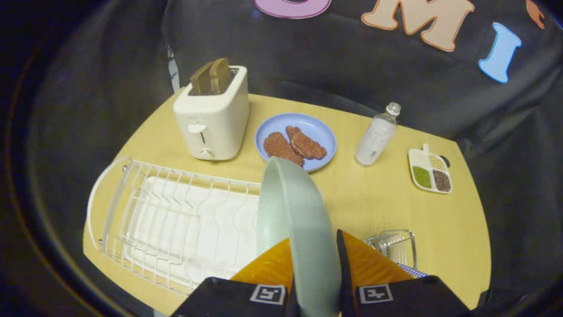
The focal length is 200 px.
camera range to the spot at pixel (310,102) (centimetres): 75.2
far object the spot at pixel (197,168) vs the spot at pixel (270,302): spot at pixel (197,168)
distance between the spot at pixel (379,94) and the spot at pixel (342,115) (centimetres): 19.1
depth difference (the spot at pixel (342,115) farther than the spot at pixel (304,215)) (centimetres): 48.8
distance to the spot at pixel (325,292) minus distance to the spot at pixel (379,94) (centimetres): -54.0
